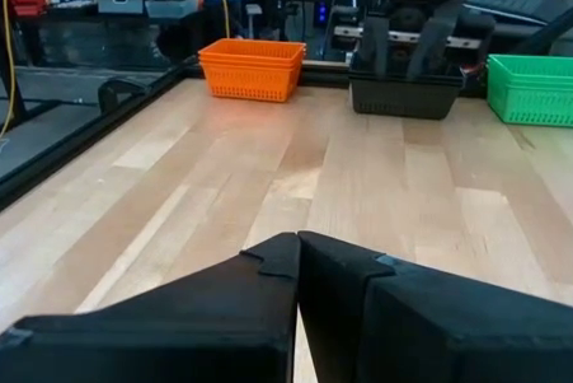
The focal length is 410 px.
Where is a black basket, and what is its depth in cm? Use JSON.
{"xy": [403, 97], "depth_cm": 58.4}
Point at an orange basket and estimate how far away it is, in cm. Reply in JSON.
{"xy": [253, 70], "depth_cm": 66.0}
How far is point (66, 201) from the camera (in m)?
0.42
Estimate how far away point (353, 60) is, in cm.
55.4
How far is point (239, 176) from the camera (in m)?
0.46
